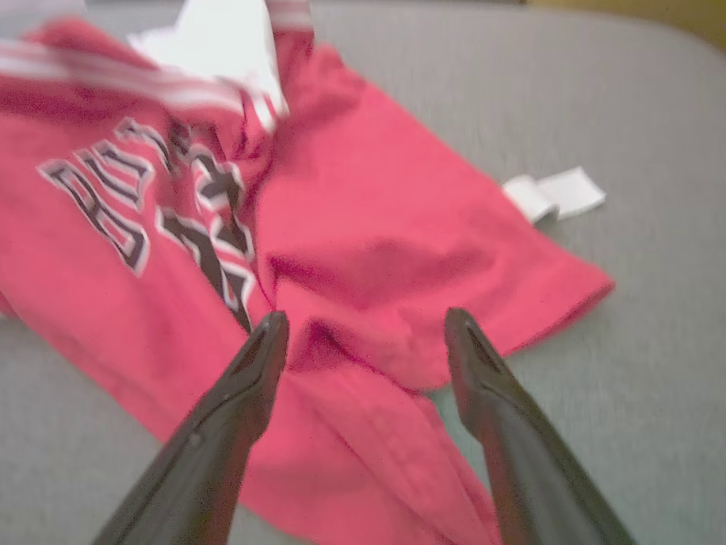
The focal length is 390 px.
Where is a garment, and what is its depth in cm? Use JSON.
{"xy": [159, 205], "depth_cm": 19.5}
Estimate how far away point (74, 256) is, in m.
0.180
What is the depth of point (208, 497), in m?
0.063
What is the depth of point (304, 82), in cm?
24.2
